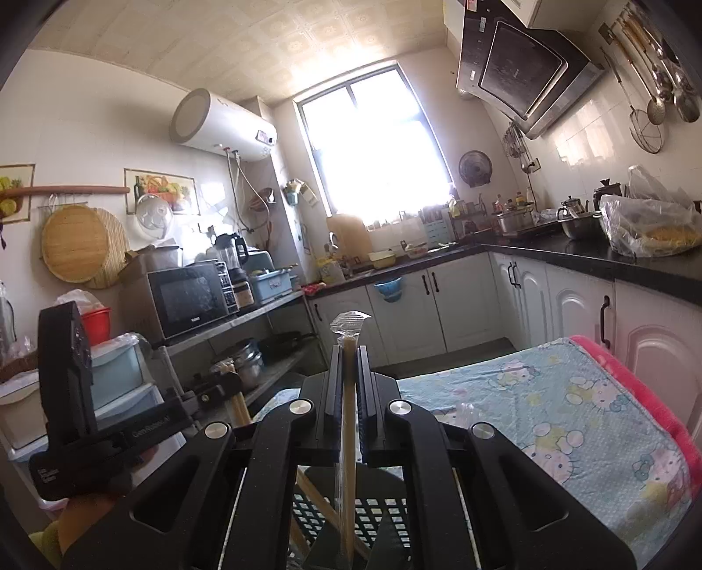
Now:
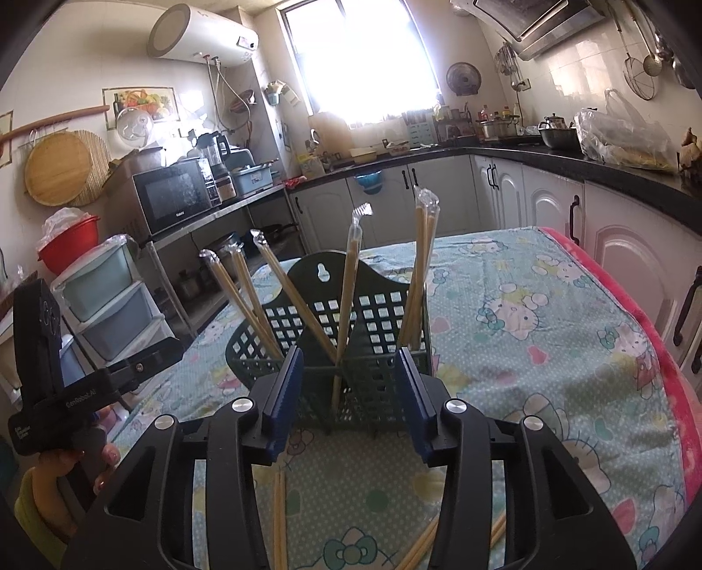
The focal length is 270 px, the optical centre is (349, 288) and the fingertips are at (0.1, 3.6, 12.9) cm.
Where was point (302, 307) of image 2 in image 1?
[322, 501]
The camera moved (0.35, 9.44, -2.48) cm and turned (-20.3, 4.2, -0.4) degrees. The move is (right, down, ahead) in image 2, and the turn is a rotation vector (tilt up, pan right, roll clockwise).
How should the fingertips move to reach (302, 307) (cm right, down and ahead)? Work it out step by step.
In image 1: (322, 501)
Lens distortion: too large to triangulate
Depth by eye: about 24.8 cm
Right of the camera = (x - centre x) * depth / focal length = (302 - 349) * 24.8 / 270 = -4.3 cm
Down from the camera = (y - centre y) * depth / focal length = (307 - 288) * 24.8 / 270 = 1.7 cm
From the fingertips = (right, down, depth) - fingertips = (-4.3, 1.7, 24.8) - (0.1, 3.6, 12.9) = (-4.4, -1.9, 11.9) cm
Between the fingers? no
